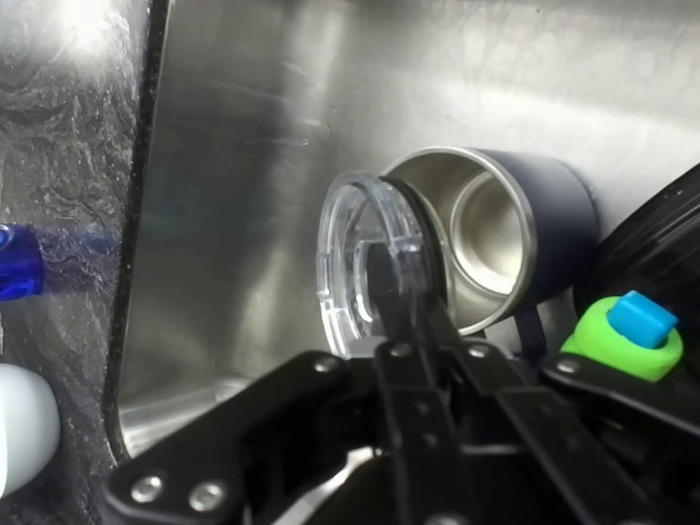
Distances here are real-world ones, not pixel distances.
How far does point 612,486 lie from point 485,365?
0.047 metres

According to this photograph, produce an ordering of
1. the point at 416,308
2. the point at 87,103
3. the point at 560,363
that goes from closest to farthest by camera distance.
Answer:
1. the point at 560,363
2. the point at 416,308
3. the point at 87,103

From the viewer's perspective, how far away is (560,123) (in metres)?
0.316

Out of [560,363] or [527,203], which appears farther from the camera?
[527,203]

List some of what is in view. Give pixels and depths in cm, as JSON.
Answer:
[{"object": "sink", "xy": [229, 183], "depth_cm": 41.9}]

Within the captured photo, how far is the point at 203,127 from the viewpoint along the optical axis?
0.382 m

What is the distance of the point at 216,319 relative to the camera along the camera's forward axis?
1.536 ft

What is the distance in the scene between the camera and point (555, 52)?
31.3 cm

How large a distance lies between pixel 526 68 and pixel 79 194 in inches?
13.03

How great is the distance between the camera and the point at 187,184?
39.1 centimetres

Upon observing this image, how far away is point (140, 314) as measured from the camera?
1.328ft

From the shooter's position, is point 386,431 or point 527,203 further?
point 527,203

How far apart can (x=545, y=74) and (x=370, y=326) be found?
0.205 meters

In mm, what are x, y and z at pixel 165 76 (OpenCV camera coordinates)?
(-121, -122, 344)

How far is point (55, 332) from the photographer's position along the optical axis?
0.464m

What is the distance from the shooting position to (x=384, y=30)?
382mm

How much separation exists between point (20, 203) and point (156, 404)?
0.238 metres

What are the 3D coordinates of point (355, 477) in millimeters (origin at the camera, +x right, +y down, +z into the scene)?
(1, 36, 90)
